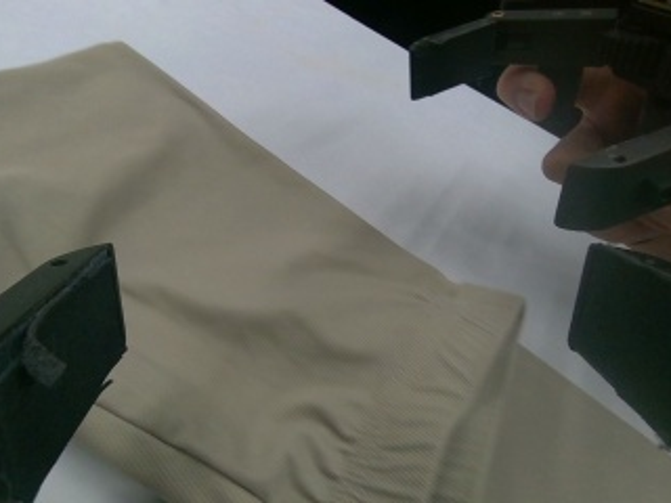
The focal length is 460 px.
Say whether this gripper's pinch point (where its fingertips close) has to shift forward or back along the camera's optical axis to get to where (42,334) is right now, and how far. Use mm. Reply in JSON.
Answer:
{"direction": "back", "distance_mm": 54}

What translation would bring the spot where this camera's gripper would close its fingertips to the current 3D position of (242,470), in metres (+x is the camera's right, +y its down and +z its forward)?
(-0.032, 0.071, 0.037)

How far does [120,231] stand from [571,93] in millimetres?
204

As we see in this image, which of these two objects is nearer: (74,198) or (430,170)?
(74,198)

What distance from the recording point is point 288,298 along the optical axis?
0.666 ft

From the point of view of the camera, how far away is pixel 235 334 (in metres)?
0.18

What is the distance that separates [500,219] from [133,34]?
282mm

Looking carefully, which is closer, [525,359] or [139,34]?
[525,359]

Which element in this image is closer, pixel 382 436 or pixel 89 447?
pixel 89 447

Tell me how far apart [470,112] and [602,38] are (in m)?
0.23

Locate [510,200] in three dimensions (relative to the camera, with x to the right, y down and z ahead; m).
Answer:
(0.124, -0.037, 0.336)

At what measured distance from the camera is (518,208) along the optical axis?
1.095 feet

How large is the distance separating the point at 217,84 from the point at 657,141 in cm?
24.8

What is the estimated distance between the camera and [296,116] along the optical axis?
30.9cm

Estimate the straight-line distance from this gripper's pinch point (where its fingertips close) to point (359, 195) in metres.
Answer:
0.17

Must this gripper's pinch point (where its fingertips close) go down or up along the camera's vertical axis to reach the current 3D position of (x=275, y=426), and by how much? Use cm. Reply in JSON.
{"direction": "down", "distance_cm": 6.1}

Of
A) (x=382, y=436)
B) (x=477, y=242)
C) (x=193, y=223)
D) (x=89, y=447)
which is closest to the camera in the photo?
(x=89, y=447)

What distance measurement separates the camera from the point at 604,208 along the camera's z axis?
136 millimetres

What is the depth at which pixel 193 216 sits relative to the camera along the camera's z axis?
0.21m

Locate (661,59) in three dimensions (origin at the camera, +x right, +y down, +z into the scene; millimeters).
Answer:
(119, -70, 176)

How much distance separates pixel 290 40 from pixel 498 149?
0.20 metres

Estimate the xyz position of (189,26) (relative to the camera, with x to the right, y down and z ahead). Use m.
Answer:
(-0.112, -0.173, 0.339)

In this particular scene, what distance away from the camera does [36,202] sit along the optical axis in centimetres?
18.5

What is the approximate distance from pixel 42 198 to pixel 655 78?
0.819 feet

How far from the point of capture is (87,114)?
0.23 meters

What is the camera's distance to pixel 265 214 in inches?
9.19

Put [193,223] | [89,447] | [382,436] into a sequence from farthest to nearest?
1. [193,223]
2. [382,436]
3. [89,447]
